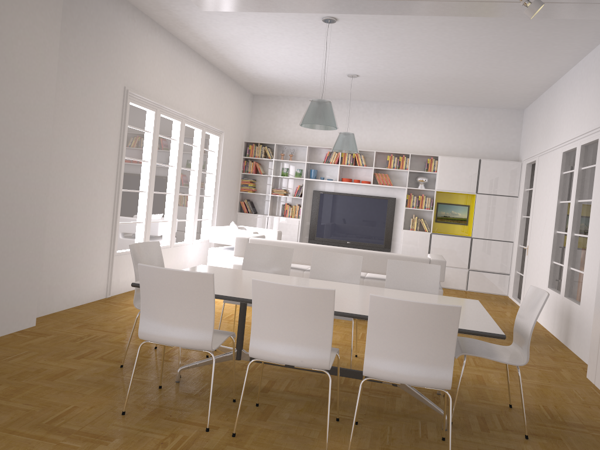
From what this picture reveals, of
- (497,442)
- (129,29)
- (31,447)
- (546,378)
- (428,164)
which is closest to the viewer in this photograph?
(31,447)

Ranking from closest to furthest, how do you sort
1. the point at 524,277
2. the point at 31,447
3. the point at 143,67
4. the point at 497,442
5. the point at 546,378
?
1. the point at 31,447
2. the point at 497,442
3. the point at 546,378
4. the point at 143,67
5. the point at 524,277

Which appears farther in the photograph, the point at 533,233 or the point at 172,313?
the point at 533,233

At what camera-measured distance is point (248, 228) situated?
900 centimetres

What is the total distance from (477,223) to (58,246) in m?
7.23

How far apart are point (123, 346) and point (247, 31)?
4.28m

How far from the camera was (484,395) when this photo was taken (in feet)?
13.4

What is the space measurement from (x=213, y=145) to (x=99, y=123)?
3496mm

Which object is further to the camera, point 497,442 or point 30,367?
point 30,367

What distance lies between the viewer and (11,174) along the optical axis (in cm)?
432

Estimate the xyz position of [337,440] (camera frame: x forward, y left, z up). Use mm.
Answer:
(3066, -223, -1335)

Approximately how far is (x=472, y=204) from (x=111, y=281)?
6777mm

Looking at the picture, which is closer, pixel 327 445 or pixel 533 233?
pixel 327 445

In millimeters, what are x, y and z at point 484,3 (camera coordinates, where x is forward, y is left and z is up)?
(4711, -1676, 1907)

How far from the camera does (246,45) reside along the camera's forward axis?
24.3 feet

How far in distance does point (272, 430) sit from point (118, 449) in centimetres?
88

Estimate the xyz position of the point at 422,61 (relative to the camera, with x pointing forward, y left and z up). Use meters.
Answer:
(7.31, -1.72, 2.15)

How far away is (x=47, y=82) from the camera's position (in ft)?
15.2

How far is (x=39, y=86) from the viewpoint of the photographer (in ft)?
14.9

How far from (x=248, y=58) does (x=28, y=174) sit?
442 cm

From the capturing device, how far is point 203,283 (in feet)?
9.76

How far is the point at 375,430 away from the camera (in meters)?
3.25

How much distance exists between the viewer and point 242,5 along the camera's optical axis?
5341 millimetres
